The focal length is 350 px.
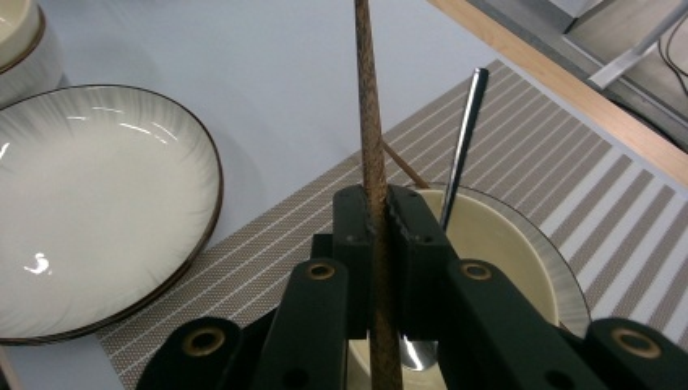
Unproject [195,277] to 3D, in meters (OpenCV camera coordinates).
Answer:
(-0.103, 0.057, 0.246)

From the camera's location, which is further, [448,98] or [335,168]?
[448,98]

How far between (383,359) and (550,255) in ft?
0.739

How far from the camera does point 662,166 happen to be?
37.6 cm

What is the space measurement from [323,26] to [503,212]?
10.84 inches

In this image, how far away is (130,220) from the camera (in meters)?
0.249

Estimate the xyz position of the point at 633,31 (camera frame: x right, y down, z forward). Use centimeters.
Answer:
(132.6, -74.1, 158.9)

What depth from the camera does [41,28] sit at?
0.830ft

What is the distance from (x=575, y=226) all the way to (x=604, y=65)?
1552 mm

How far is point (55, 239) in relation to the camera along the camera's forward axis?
0.236 meters

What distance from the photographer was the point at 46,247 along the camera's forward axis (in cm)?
23.2

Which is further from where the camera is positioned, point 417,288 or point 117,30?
point 117,30

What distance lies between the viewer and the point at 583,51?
148.0 centimetres

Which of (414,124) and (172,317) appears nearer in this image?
(172,317)

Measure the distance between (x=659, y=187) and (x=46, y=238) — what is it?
1.699ft

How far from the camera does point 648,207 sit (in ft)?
1.065

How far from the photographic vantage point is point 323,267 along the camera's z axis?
75mm

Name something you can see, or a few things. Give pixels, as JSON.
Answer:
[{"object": "brown chopstick", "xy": [369, 122]}]
